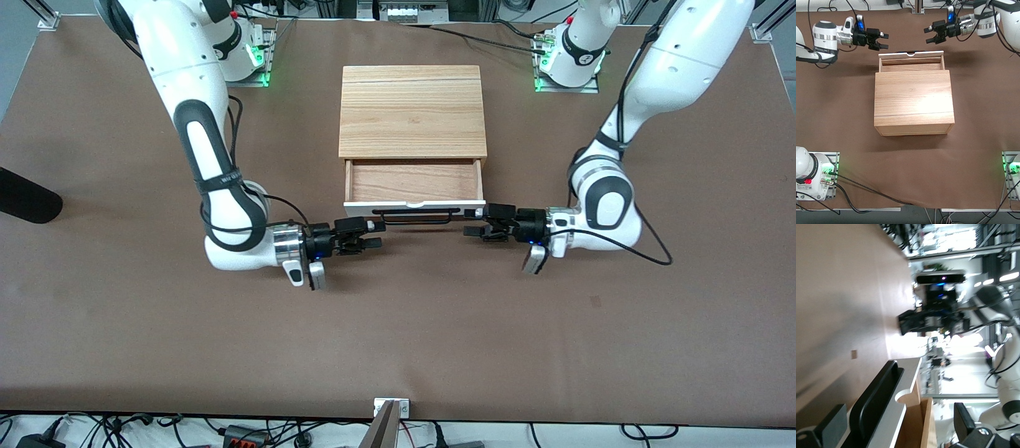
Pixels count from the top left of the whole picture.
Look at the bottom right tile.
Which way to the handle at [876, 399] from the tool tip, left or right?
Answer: left
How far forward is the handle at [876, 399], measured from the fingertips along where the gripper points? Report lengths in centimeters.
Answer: around 7.2 cm
